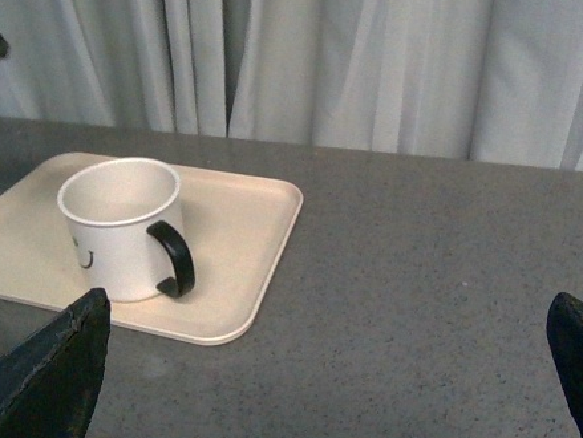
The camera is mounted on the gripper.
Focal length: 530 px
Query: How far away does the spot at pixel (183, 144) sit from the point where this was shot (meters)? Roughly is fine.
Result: 0.69 m
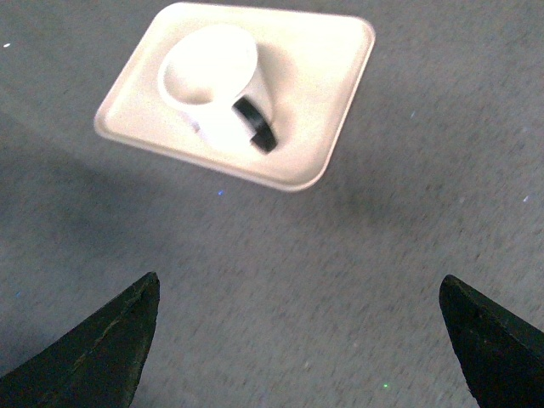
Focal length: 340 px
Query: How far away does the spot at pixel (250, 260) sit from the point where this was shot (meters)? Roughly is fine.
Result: 0.32 m
